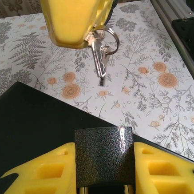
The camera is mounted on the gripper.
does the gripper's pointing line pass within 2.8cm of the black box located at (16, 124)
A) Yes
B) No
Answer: B
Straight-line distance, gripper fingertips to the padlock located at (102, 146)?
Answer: 0.9cm
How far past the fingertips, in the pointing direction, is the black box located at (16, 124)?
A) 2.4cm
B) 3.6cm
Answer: B
